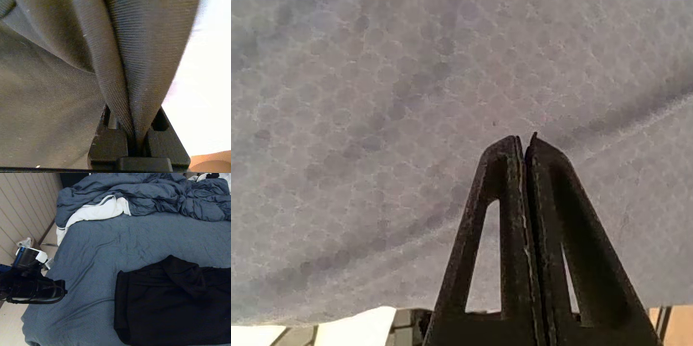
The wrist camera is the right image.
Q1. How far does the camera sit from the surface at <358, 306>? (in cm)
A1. 26.1 centimeters

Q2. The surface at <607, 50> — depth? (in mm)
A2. 217 millimeters

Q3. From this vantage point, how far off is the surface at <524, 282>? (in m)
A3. 0.088 meters

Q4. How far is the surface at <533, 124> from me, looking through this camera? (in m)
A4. 0.219 meters

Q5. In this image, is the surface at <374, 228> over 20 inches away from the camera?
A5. no

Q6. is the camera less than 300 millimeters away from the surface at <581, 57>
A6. yes

